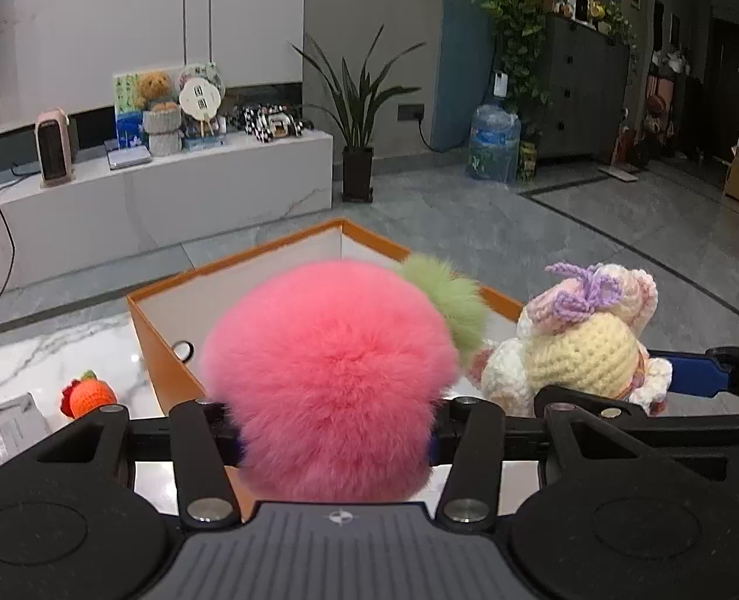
* **measured depth of pixel x=52, y=98:** 109 cm
* **camera depth of pixel x=117, y=255:** 129 cm
* **closer one (the orange box located at x=150, y=333, pixel x=304, y=57):** the orange box located at x=150, y=333
* **distance from camera to pixel x=89, y=204:** 115 cm
* **pixel x=78, y=304 vs pixel x=4, y=397 depth delta:** 78 cm
* **range to pixel x=246, y=96:** 155 cm
